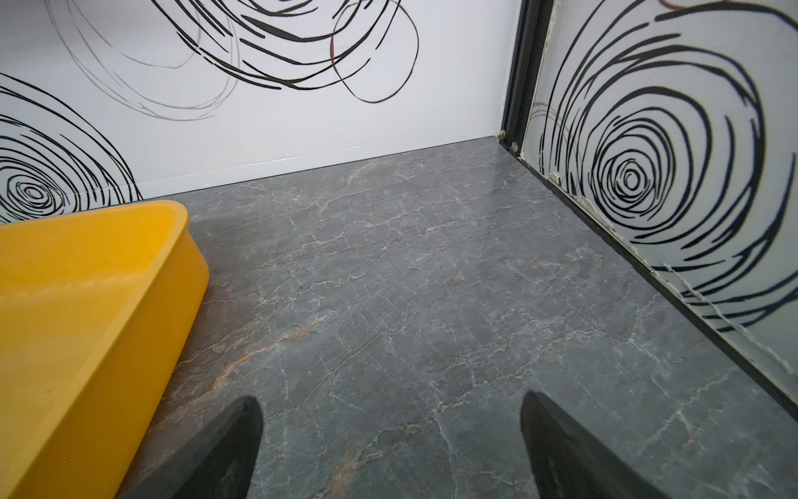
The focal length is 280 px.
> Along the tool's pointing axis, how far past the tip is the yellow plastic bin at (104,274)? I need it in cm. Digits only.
18
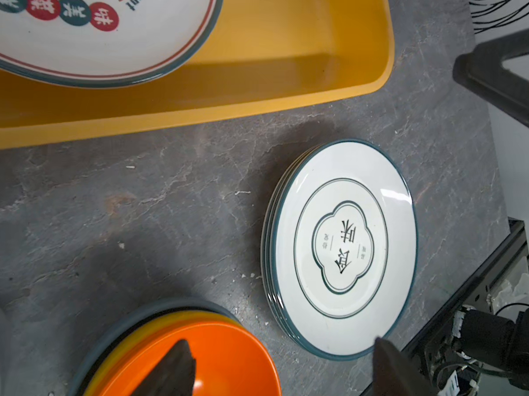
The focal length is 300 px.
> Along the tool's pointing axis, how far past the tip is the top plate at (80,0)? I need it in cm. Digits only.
16
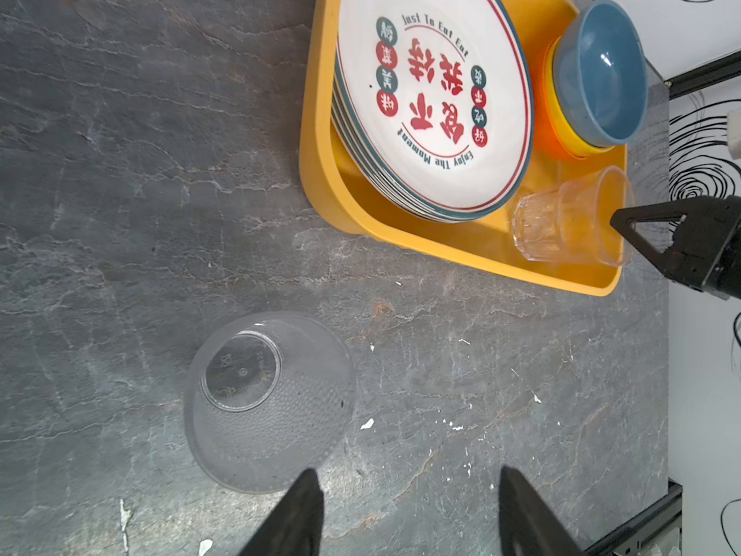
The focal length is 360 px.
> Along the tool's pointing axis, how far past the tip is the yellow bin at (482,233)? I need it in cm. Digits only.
27
